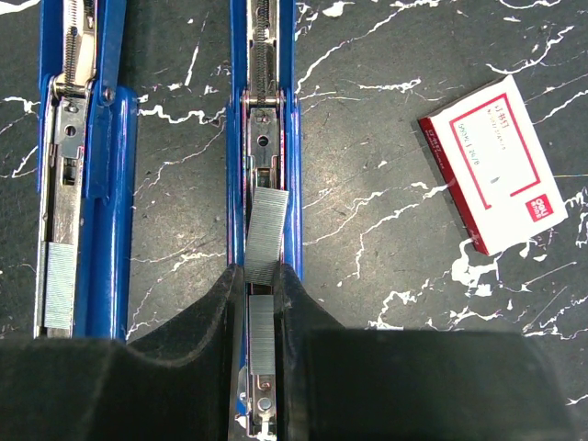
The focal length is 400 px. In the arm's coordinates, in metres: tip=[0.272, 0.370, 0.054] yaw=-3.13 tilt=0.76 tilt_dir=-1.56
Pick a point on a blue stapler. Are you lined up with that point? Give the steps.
Blue stapler: at (88, 119)
Where the gripper would land, going straight down: (259, 271)
Error right in the image ~ -0.064 m
Error up in the image ~ 0.057 m
Image right, in the arm's axes = (cos(yaw), sin(yaw)) = (cos(-3.13), sin(-3.13)) = (-1.000, -0.012)
Image up, in the arm's axes = (-sin(yaw), cos(yaw)) = (0.012, -1.000)
Move = error right * image right + error up * image up = -0.064 * (-1.000, -0.012) + 0.057 * (0.012, -1.000) = (0.065, -0.056) m
Goal = tip + move = (0.272, 0.370) + (0.065, -0.056) = (0.337, 0.314) m
Length of the move = sqrt(0.065**2 + (-0.056)**2) = 0.086 m
Lined up (within 0.02 m)? 0.086 >= 0.02, so no
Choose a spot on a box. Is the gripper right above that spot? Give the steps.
Box: at (480, 135)
Where the gripper would land, going straight down: (259, 271)
Error right in the image ~ 0.094 m
Error up in the image ~ 0.052 m
Image right, in the arm's axes = (cos(yaw), sin(yaw)) = (cos(-3.13), sin(-3.13)) = (-1.000, -0.012)
Image up, in the arm's axes = (-sin(yaw), cos(yaw)) = (0.012, -1.000)
Move = error right * image right + error up * image up = 0.094 * (-1.000, -0.012) + 0.052 * (0.012, -1.000) = (-0.093, -0.053) m
Goal = tip + move = (0.272, 0.370) + (-0.093, -0.053) = (0.179, 0.317) m
Length of the move = sqrt((-0.093)**2 + (-0.053)**2) = 0.107 m
Lined up (within 0.02 m)? 0.107 >= 0.02, so no
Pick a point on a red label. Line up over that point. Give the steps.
Red label: at (540, 210)
Where the gripper would land, going straight down: (259, 271)
Error right in the image ~ 0.123 m
Error up in the image ~ 0.020 m
Image right, in the arm's axes = (cos(yaw), sin(yaw)) = (cos(-3.13), sin(-3.13)) = (-1.000, -0.012)
Image up, in the arm's axes = (-sin(yaw), cos(yaw)) = (0.012, -1.000)
Move = error right * image right + error up * image up = 0.123 * (-1.000, -0.012) + 0.020 * (0.012, -1.000) = (-0.123, -0.021) m
Goal = tip + move = (0.272, 0.370) + (-0.123, -0.021) = (0.149, 0.349) m
Length of the move = sqrt((-0.123)**2 + (-0.021)**2) = 0.125 m
Lined up already (within 0.02 m)? 0.125 >= 0.02, so no
